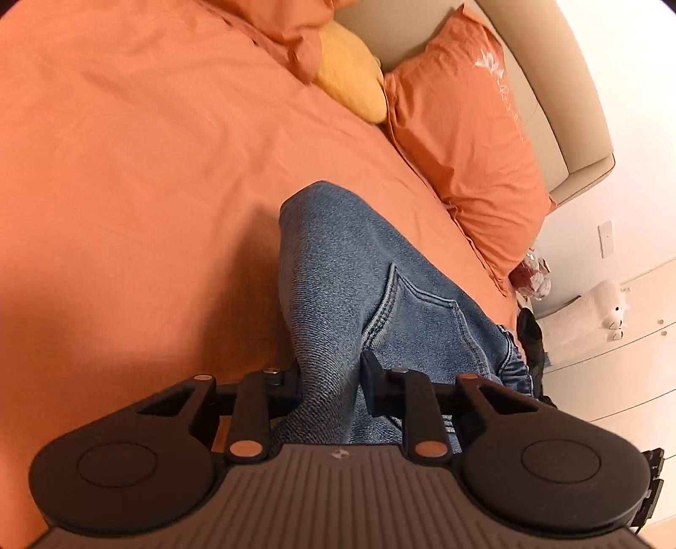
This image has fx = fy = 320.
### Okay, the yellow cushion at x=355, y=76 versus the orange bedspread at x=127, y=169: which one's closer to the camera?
the orange bedspread

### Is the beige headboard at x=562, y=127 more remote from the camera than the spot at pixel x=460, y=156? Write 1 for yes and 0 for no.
1

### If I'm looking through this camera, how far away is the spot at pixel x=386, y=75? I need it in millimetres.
516 millimetres

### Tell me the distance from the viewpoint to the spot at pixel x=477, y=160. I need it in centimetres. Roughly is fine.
59 centimetres

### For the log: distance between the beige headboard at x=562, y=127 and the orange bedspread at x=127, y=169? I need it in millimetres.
1108 millimetres

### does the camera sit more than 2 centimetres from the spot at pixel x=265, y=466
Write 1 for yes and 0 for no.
1

